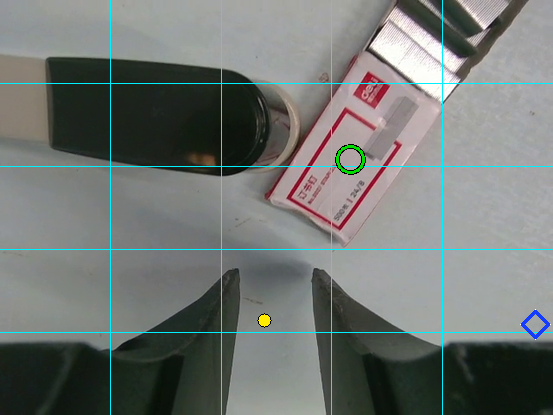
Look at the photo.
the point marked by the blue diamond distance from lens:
16.7 centimetres
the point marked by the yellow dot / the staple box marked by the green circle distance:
9.2 centimetres
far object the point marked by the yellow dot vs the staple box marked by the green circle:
the point marked by the yellow dot
